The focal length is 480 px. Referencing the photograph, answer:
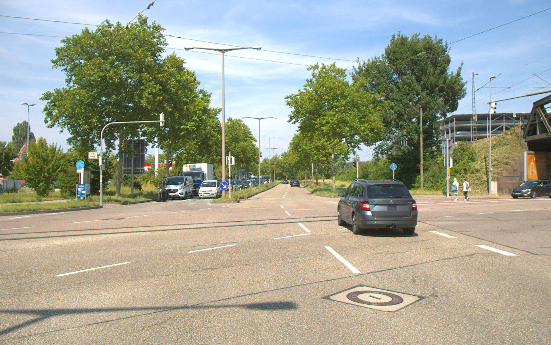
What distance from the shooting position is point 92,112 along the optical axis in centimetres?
3499

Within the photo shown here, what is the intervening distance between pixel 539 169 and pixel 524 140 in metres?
3.17

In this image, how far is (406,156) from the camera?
2220 inches

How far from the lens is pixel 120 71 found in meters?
34.4

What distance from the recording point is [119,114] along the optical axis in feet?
120

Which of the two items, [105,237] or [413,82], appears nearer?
[105,237]

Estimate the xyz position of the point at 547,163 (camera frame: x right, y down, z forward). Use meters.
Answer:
(27.63, -0.91, 48.46)

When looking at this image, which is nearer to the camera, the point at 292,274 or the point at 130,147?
the point at 292,274

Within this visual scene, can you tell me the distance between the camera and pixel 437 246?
35.3ft

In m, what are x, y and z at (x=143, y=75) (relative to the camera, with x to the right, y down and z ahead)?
(-9.83, -6.88, 35.78)

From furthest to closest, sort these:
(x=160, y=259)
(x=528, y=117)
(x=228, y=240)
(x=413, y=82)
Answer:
1. (x=413, y=82)
2. (x=528, y=117)
3. (x=228, y=240)
4. (x=160, y=259)

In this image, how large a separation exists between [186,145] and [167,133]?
6.43 m

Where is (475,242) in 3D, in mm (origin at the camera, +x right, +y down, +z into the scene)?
(4791, 1594, 11420)

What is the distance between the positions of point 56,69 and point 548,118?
4233 cm

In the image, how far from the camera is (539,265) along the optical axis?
27.4 feet

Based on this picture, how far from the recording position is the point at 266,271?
25.6ft

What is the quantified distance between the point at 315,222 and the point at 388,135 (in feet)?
126

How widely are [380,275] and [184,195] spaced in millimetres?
35061

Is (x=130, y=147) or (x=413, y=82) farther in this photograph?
(x=413, y=82)

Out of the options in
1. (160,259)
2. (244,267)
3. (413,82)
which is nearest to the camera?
(244,267)

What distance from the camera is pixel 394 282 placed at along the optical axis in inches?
279

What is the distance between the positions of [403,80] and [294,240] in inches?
1729

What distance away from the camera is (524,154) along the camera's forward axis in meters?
46.3
